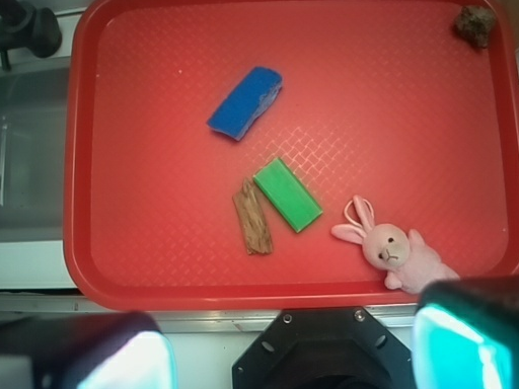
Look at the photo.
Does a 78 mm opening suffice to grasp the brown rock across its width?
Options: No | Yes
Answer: Yes
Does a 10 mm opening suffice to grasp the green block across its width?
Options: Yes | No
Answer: No
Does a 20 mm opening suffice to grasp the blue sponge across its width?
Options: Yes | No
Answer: No
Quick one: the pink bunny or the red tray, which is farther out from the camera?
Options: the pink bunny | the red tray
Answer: the red tray
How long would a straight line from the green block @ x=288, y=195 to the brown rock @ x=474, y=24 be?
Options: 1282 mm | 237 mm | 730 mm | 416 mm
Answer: 237 mm
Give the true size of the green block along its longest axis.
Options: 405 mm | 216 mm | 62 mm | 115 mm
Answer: 62 mm
